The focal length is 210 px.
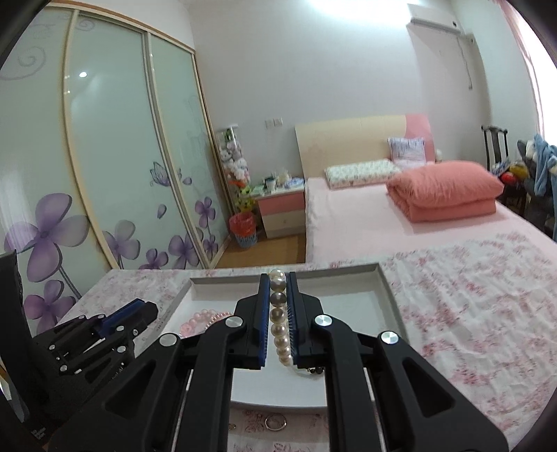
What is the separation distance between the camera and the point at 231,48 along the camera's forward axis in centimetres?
167.7

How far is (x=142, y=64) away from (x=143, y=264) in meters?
1.462

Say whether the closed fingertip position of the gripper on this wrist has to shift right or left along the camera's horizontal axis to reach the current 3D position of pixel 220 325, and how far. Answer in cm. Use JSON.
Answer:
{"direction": "left", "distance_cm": 2.3}

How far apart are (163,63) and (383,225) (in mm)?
2067

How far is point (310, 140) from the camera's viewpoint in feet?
6.464

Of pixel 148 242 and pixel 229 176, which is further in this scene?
pixel 229 176

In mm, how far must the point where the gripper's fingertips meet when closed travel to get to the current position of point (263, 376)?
154

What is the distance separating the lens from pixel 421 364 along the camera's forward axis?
0.048 m

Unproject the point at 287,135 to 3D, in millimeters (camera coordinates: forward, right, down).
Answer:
(2036, 96, -914)

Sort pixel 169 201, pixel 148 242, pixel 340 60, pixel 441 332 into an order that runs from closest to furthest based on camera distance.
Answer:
1. pixel 441 332
2. pixel 148 242
3. pixel 169 201
4. pixel 340 60

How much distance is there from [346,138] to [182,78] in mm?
1715

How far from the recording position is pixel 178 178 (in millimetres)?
1479

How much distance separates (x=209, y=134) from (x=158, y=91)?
0.843m

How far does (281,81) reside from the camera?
5.939ft

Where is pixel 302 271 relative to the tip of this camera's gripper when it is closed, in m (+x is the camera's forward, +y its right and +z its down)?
(0.194, 0.036, 0.034)

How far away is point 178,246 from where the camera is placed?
57.19 inches

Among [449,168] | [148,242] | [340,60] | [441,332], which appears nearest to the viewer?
[441,332]

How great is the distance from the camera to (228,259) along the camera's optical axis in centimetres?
193.6

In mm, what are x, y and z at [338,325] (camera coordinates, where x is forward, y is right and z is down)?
(73, 23, 38)

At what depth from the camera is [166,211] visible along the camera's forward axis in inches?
53.82

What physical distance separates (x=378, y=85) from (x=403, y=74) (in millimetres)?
352

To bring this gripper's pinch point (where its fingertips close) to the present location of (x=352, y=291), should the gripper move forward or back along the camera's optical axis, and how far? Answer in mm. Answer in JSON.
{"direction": "forward", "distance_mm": 168}

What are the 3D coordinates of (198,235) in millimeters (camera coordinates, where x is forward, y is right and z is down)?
(1670, -652, 84)

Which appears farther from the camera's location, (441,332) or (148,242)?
(148,242)

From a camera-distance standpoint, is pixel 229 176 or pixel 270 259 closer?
pixel 270 259

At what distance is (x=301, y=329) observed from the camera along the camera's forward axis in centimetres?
7.6

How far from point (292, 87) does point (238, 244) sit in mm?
1698
